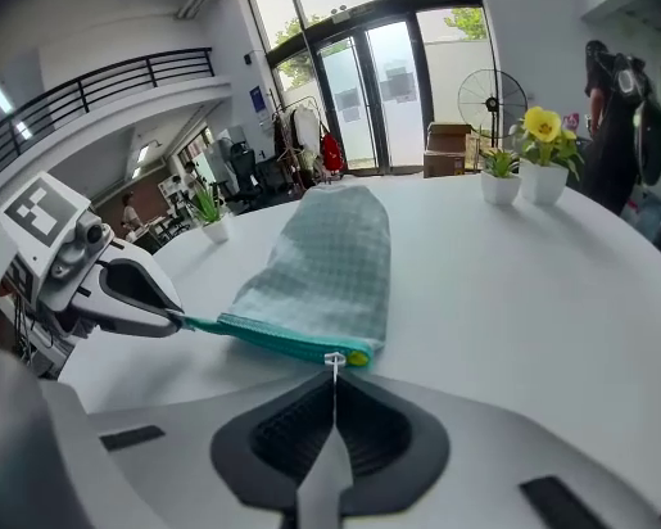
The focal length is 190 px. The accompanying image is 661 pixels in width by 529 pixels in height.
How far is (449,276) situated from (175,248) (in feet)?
2.156

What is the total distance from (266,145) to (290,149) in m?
0.962

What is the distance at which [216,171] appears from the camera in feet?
12.548

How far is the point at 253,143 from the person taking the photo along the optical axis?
358.8 centimetres

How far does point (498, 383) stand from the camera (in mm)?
84

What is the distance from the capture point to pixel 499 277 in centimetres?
14.5

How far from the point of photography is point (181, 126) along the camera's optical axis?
3.620m

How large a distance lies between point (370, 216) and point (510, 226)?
20.5 cm

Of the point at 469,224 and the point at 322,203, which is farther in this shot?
the point at 469,224

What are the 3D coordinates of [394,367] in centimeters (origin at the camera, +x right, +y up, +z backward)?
(4.3, -6.9, -11.4)

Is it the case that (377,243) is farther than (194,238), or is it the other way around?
(194,238)

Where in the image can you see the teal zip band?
[276,335]

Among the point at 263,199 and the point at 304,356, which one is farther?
the point at 263,199

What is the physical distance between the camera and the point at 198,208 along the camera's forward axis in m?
0.360

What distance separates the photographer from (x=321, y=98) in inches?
105.58

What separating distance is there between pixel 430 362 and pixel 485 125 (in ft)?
9.342

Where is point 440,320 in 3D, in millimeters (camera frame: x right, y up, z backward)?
(85, -43, -133)

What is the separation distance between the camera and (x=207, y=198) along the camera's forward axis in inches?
14.15
